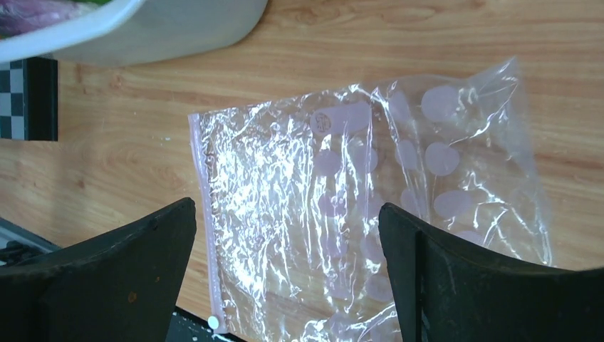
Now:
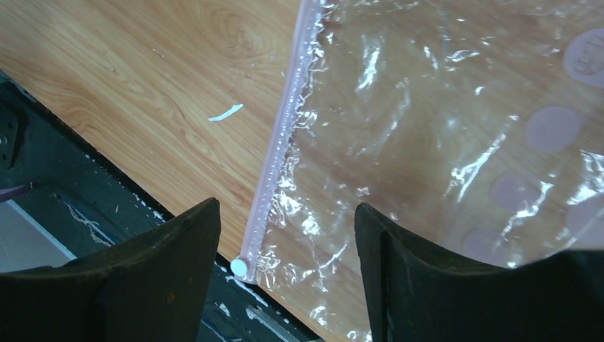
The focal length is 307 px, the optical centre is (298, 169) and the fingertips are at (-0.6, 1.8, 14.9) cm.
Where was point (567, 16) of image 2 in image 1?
[303, 106]
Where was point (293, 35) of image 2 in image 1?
[194, 165]
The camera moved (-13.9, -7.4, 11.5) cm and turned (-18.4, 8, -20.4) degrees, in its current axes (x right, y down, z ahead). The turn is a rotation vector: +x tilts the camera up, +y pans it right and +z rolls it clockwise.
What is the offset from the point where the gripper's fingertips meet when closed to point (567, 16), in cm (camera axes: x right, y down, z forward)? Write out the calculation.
Same point in image 1: (303, 106)
Lens distortion: small
Corrected for the turn = (303, 106) rotated by (18.4, -8, 20.4) degrees = (302, -8)
Parallax in x = 302 - 567 = -265 px
Pixels from centre = 302 - 298 = 4 px
Depth = (focal length * move right - pixels from centre * move ahead) / parallax = (307 * (-13.9) - 4 * 11.5) / (-265) = (-4267.3 - 46) / (-265) = -4313.3 / (-265) = 16.3 cm
Right of the camera = (x - centre x) * depth / focal length = (567 - 298) * 16.3 / 307 = 14.3 cm
Down from the camera = (y - centre y) * depth / focal length = (16 - 169) * 16.3 / 307 = -8.1 cm
Offset = (right, down, depth) - fingertips = (14.3, -8.1, 16.3) - (-0.6, 1.8, 14.9) = (14.9, -9.9, 1.4) cm
Between the fingers? no
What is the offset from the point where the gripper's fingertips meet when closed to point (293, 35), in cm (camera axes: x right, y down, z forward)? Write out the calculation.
Same point in image 1: (194, 165)
Lens distortion: small
Corrected for the turn = (194, 165) rotated by (18.4, -8, 20.4) degrees = (162, 10)
Parallax in x = 162 - 293 = -131 px
Pixels from centre = 162 - 298 = -136 px
Depth = (focal length * move right - pixels from centre * move ahead) / parallax = (307 * (-13.9) - (-136) * 11.5) / (-131) = (-4267.3 - (-1564)) / (-131) = -2703.3 / (-131) = 20.6 cm
Right of the camera = (x - centre x) * depth / focal length = (293 - 298) * 20.6 / 307 = -0.3 cm
Down from the camera = (y - centre y) * depth / focal length = (35 - 169) * 20.6 / 307 = -9.0 cm
Offset = (right, down, depth) - fingertips = (-0.3, -9.0, 20.6) - (-0.6, 1.8, 14.9) = (0.3, -10.8, 5.7) cm
Between the fingers? no
